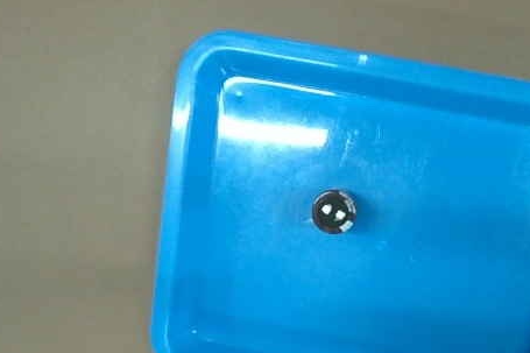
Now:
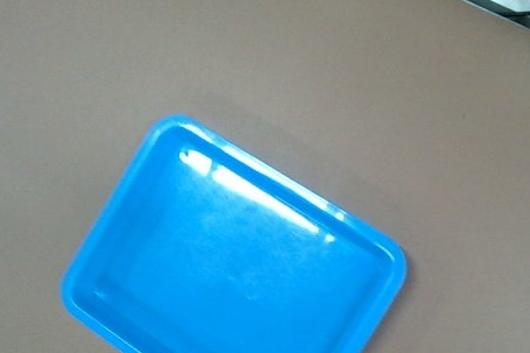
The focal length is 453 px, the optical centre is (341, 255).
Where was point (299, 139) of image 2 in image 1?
[402, 0]
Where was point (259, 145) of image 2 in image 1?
[343, 34]
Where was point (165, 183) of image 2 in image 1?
[226, 147]
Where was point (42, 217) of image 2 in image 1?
[69, 265]
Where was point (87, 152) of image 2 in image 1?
[87, 147]
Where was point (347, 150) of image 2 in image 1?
out of view
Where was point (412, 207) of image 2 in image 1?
out of view
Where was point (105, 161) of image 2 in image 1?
[120, 150]
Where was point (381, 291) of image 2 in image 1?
out of view
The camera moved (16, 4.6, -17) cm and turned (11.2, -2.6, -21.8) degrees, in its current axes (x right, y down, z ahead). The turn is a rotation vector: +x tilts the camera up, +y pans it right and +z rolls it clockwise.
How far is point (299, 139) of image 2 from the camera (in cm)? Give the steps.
Match in image 1: (402, 0)
Lens distortion: small
Corrected for the turn = (402, 0) rotated by (-11.2, 2.6, 21.8) degrees = (486, 143)
Disparity in x = 486 - 299 = 187 px
Pixels from centre = 486 - 341 = 145 px
Depth = (focal length * move right - pixels from centre * move ahead) / disparity = (453 * 16 - 145 * (-17)) / 187 = (7248 - (-2465)) / 187 = 9713 / 187 = 51.9 cm
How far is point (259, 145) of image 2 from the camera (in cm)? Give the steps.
Match in image 1: (343, 34)
Lens distortion: small
Corrected for the turn = (343, 34) rotated by (-11.2, 2.6, 21.8) degrees = (423, 151)
Disparity in x = 423 - 259 = 164 px
Pixels from centre = 423 - 341 = 82 px
Depth = (focal length * move right - pixels from centre * move ahead) / disparity = (453 * 16 - 82 * (-17)) / 164 = (7248 - (-1394)) / 164 = 8642 / 164 = 52.7 cm
